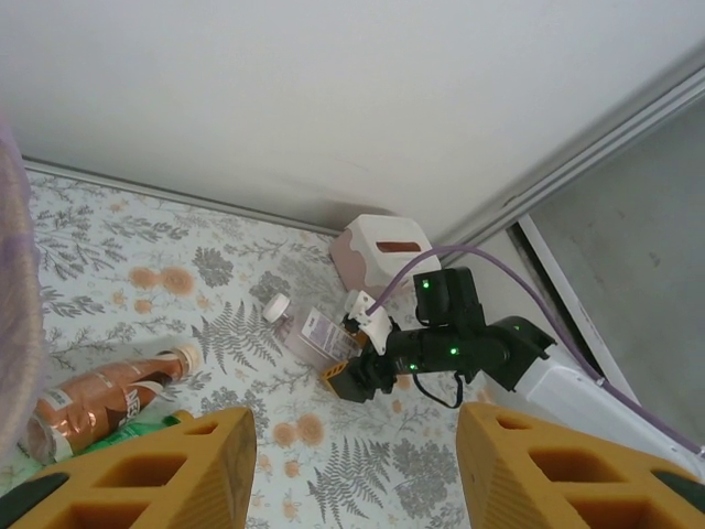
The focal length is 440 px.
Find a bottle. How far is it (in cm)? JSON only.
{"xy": [79, 412], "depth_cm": 34.6}
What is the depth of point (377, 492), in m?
0.566
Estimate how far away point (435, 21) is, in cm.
53.8
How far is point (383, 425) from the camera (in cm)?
63.6
